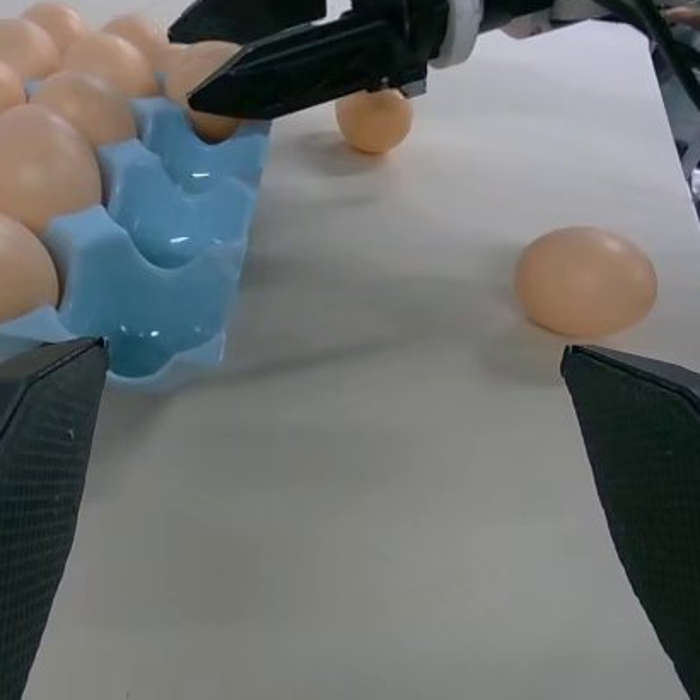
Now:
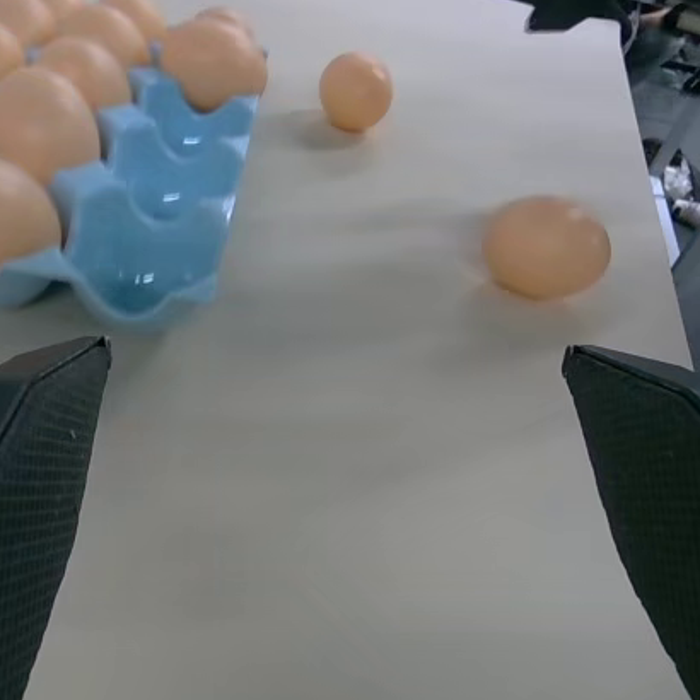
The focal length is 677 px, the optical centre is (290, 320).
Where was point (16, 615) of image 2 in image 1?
on the gripper
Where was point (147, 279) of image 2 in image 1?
[152, 333]
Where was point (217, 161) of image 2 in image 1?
[228, 197]
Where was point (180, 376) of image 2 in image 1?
[189, 439]
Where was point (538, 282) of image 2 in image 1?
[579, 322]
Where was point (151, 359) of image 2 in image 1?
[157, 420]
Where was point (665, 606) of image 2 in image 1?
on the gripper
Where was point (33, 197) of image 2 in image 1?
[24, 251]
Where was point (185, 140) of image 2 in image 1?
[193, 175]
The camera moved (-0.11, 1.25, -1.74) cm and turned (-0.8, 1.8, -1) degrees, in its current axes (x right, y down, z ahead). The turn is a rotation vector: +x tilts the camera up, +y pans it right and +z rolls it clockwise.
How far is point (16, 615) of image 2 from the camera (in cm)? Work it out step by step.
Match in image 1: it moves with the camera, so can't triangulate
Depth by eye ≈ 6.9 cm
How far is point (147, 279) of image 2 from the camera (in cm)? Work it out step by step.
Match in image 1: (152, 333)
Lens distortion: small
Without the rotation = (152, 333) rotated by (0.8, -1.8, 1) degrees = (130, 321)
Shift in y = 321 − 279 = 42 px
Pixels from centre = 321 − 320 = 1 px
Depth = (focal length × move down − pixels from centre × move ahead) / shift = (677 × 1.25 − 1 × (-1.74)) / 42 = (846.25 − (-1.74)) / 42 = 847.99 / 42 = 20.2 cm
